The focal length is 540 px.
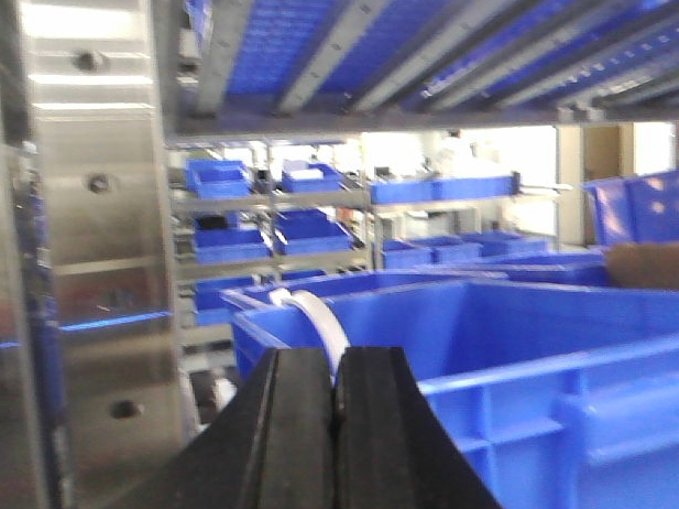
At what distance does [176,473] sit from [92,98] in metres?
0.197

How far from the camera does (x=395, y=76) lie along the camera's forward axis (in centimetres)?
83.6

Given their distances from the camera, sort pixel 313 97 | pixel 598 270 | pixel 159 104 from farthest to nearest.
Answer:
pixel 313 97
pixel 598 270
pixel 159 104

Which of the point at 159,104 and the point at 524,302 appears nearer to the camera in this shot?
the point at 159,104

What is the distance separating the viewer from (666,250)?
26.89 inches

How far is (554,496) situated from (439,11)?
0.586 m

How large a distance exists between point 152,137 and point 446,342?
0.546 metres

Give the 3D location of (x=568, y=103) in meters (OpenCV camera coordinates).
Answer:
(0.486, -0.323, 1.167)

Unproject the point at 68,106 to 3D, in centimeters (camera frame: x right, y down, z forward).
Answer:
(-11.3, -6.2, 22.3)

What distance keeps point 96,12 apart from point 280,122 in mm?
765

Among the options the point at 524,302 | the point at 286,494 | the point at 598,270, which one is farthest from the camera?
the point at 598,270

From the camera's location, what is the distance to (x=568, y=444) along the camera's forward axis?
273mm

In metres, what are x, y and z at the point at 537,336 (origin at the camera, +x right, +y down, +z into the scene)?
(0.207, 0.085, 0.584)

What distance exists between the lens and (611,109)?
1222mm

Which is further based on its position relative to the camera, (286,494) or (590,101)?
(590,101)

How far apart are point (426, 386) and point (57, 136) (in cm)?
19.3

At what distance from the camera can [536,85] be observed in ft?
3.223

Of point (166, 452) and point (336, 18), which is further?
point (336, 18)

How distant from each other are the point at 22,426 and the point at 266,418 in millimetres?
188

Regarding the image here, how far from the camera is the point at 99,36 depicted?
0.227 meters

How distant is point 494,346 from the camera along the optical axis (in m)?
0.657

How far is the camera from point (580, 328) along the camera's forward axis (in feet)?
1.721

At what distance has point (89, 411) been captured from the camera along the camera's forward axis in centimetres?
23.6
